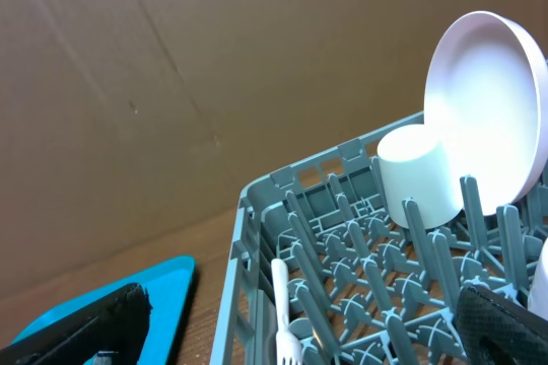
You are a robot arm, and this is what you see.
Test item: indicate whether the large white dish at <489, 87> is located left or right of the gripper.
=> right
Is the large white dish at <489, 87> beyond where the jaws end up after a 3.8 in advance along their pointing direction? Yes or no?
=> Yes.
What's the left-right separation from the fingertips to the small cup at <419, 175>, in inches?
=> 4.1 to the right
